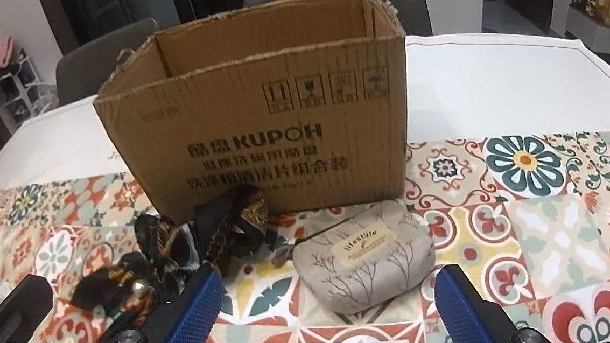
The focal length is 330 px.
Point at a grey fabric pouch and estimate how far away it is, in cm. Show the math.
Pixel: (378, 254)
Edges: (309, 288), (428, 229)
Span in pixels = sqrt((428 - 309)^2 + (288 - 229)^2) = 133 px
Physical span: about 9.7 cm
Distance = focal length * physical span / span in pixels = 330 * 9.7 / 133 = 24.1 cm
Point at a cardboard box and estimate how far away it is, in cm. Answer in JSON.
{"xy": [285, 96], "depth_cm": 21.0}
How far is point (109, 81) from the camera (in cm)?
22.2
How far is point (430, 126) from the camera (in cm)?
36.1
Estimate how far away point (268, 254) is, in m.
0.272
